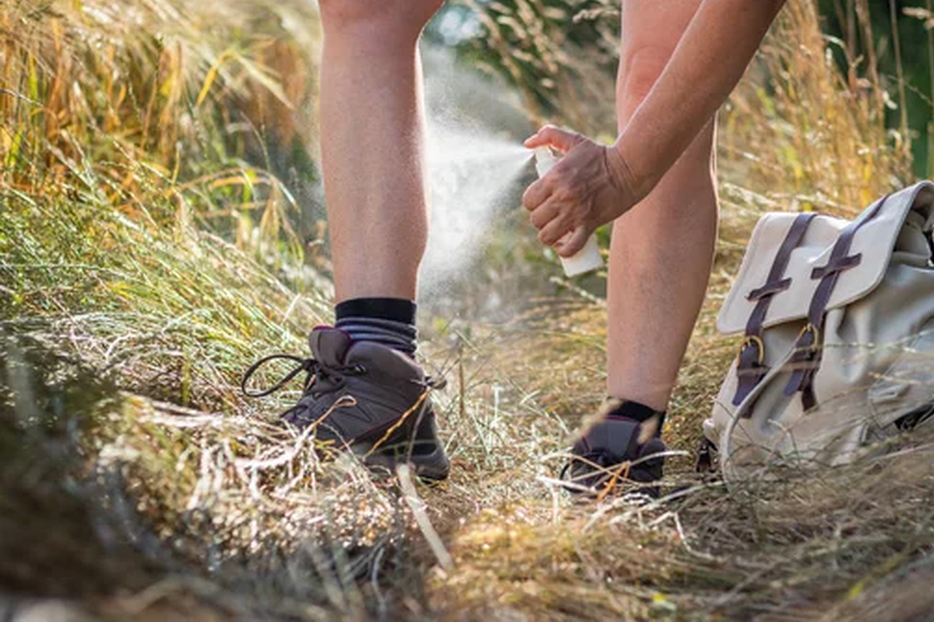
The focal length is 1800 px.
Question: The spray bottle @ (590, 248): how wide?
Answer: roughly 0.04 m

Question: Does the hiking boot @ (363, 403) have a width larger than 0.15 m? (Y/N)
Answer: N

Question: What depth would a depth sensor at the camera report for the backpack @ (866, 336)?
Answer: The backpack @ (866, 336) sits about 1.80 m away.

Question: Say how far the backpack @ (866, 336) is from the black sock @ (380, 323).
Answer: Just about 0.49 m.

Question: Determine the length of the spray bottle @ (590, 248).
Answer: 0.13 m, roughly.

